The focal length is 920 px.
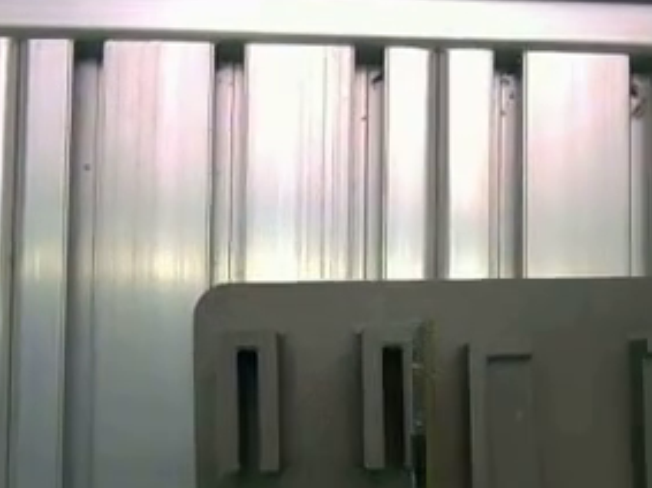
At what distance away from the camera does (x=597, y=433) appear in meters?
0.242

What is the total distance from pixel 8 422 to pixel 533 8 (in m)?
0.190

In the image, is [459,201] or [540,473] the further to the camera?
[459,201]

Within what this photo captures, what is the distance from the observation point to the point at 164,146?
266mm

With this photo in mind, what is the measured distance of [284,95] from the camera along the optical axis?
26.9cm

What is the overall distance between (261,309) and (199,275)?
2.2 centimetres

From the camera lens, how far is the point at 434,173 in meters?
0.266

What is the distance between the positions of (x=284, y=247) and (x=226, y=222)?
1.8cm

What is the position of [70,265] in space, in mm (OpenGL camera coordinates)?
(-72, -7, -261)

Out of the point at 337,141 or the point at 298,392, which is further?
the point at 337,141

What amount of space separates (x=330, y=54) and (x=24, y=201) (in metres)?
0.096

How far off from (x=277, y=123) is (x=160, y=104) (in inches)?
1.32

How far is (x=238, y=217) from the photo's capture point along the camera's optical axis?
264 mm

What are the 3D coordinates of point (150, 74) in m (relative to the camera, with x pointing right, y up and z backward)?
(-0.049, 0.047, -0.270)

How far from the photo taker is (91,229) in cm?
26.3

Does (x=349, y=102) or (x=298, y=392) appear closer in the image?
(x=298, y=392)

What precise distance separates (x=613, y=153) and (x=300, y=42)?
0.313 ft

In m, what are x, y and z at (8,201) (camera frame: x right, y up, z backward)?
(-0.089, 0.011, -0.264)

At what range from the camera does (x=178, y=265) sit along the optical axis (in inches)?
10.22

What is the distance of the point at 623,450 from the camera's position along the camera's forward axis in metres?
0.241

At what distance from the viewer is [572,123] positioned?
267 millimetres
